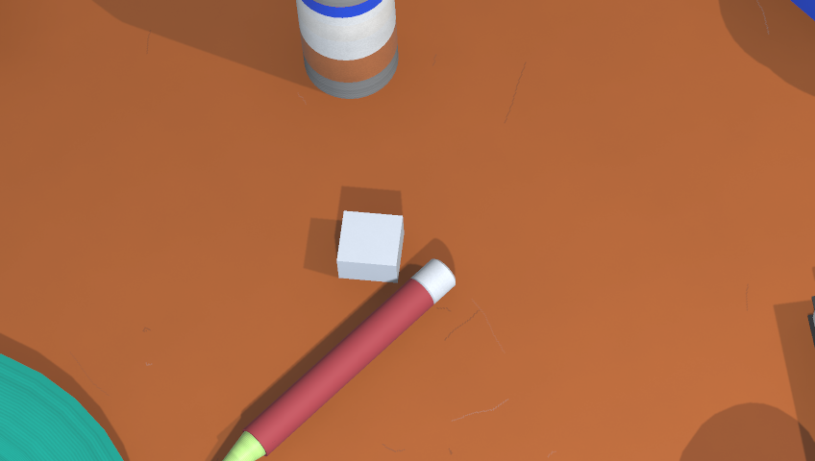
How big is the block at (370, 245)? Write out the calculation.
Actual size ≈ 3.0 cm
Edge pixels: (367, 280), (373, 213)
Apparent size = √((373 - 367)² + (280 - 213)²) = 67 px
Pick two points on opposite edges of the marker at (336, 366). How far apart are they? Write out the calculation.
Actual size ≈ 1.5 cm
Edge pixels: (326, 354), (349, 380)
Apparent size = √((349 - 326)² + (380 - 354)²) = 35 px
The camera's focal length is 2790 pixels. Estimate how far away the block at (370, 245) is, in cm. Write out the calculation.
Depth = focal length × actual size / apparent size = 2790 × 3.0 / 67 = 124.9 cm
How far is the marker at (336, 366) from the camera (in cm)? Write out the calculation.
Depth = focal length × actual size / apparent size = 2790 × 1.5 / 35 = 119.6 cm
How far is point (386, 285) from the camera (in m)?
1.26
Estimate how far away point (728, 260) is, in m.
1.26
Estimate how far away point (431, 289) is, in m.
1.24
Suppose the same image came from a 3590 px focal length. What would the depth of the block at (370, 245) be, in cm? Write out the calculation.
Depth = focal length × actual size / apparent size = 3590 × 3.0 / 67 = 160.7 cm
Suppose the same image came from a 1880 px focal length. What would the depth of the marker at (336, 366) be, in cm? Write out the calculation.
Depth = focal length × actual size / apparent size = 1880 × 1.5 / 35 = 80.6 cm
